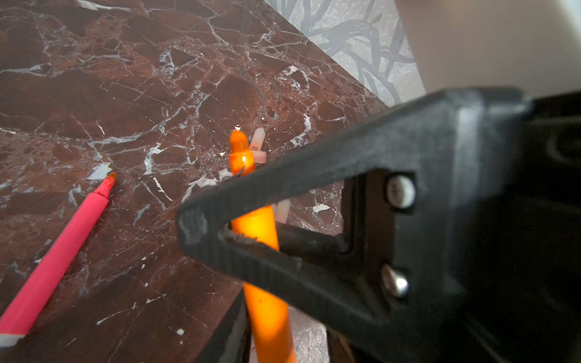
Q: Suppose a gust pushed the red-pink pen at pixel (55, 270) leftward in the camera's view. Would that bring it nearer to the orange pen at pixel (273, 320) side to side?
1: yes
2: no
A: 2: no
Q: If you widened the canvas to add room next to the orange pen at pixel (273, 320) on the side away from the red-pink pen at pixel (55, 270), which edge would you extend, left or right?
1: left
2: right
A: 2: right
